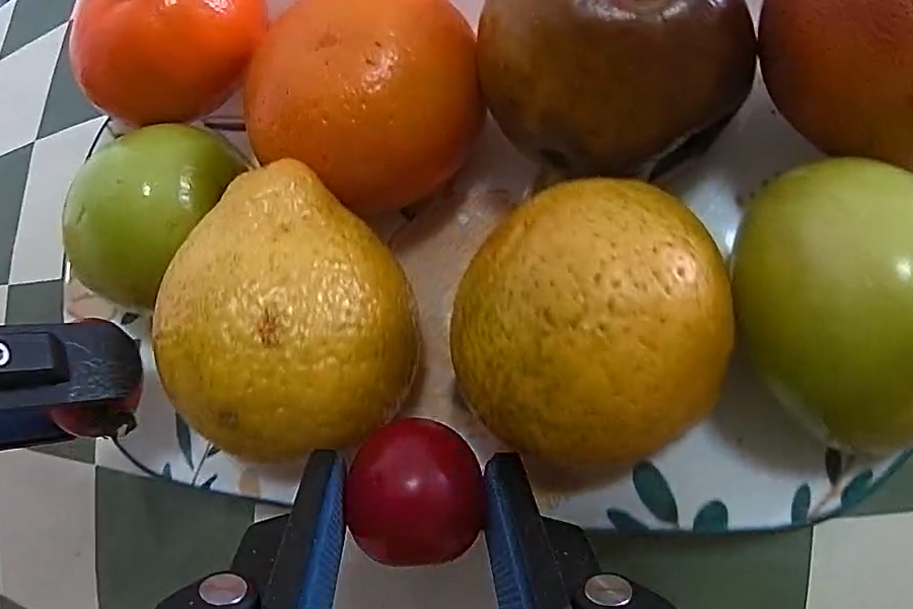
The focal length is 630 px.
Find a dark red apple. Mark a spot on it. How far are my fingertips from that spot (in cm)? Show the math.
Where the fingertips would meet: at (417, 482), depth ≈ 12.9 cm
Dark red apple: at (414, 488), depth ≈ 11.1 cm
Forward = object depth - fingertip depth = 11.1 - 12.9 = -1.8 cm
Right of the fingertips ≈ -0.1 cm
Down from the fingertips ≈ -0.4 cm
Total distance = sqrt(forward^2 + right^2 + down^2) = sqrt((-1.8)^2 + (-0.1)^2 + (-0.4)^2) = 1.8 cm
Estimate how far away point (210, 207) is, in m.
0.157
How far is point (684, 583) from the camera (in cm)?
13.7
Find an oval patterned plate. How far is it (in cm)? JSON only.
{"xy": [747, 470], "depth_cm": 11.9}
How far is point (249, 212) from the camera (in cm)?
12.6
